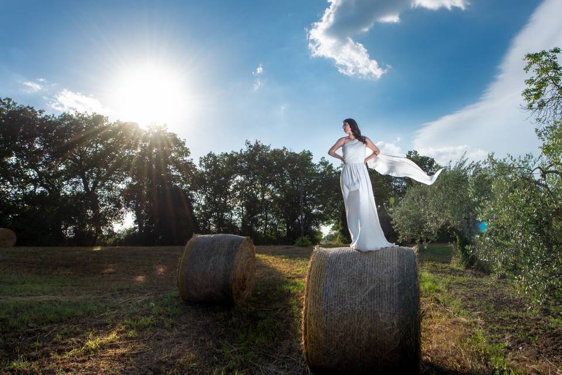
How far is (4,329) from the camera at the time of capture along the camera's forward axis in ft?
18.6

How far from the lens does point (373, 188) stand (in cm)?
3416

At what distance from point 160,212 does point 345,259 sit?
91.6ft

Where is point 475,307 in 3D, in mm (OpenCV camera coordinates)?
(4084, 2532, 7176)

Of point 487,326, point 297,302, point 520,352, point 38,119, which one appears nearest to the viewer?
point 520,352

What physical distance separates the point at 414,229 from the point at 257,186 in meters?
20.9

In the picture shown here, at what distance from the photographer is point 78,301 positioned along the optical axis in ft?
25.1

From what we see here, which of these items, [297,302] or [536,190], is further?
[297,302]

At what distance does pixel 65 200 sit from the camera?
91.3 ft

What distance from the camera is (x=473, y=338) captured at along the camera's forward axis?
545 cm

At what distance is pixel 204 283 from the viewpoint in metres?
7.66

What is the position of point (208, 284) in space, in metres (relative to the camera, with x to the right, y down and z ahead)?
(-1.62, 2.17, 7.65)

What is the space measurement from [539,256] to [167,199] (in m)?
28.8

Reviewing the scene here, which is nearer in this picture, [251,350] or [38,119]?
[251,350]

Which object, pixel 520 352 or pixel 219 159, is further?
pixel 219 159

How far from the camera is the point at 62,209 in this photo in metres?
27.2

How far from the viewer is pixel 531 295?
5414 mm

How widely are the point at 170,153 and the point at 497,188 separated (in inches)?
1200

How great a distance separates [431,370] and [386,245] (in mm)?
1715

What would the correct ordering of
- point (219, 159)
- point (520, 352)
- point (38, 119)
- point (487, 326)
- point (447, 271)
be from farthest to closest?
point (219, 159), point (38, 119), point (447, 271), point (487, 326), point (520, 352)

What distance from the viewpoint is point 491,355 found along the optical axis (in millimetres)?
4902

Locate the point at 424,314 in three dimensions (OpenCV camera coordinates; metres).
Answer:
(2.77, 2.44, 6.57)

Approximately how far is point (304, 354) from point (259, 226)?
97.4 feet
